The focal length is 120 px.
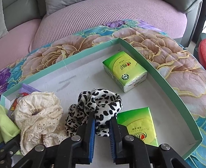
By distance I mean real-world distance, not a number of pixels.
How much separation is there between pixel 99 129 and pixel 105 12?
44.3 cm

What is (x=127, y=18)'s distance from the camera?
1.269ft

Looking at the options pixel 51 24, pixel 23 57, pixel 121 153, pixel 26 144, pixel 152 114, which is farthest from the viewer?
pixel 51 24

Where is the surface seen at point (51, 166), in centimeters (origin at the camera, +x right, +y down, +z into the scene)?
(-3.6, 5.8, 6.3)

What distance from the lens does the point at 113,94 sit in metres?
0.130

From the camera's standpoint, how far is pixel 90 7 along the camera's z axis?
458mm

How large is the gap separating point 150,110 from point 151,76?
5.4 centimetres

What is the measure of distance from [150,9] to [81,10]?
0.311 meters

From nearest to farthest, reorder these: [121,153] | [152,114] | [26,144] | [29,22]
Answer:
1. [121,153]
2. [26,144]
3. [152,114]
4. [29,22]

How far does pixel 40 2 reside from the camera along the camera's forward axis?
2.079 feet

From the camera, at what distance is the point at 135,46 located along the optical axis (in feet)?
0.796

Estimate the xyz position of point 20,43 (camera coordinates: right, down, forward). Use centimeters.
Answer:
(-37.4, -18.2, 41.6)

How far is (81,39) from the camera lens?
11.89 inches

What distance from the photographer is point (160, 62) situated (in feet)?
0.660

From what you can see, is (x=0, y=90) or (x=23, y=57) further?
(x=23, y=57)

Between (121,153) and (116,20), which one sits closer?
(121,153)

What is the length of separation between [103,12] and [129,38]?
0.228m

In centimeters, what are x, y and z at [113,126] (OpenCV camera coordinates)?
(0.9, 3.6, 9.6)

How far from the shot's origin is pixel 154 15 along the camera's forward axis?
41.6 cm

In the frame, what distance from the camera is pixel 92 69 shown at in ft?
0.724

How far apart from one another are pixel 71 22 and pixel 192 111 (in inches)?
17.88

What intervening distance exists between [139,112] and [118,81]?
0.197 feet

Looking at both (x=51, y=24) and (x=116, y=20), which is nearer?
(x=116, y=20)
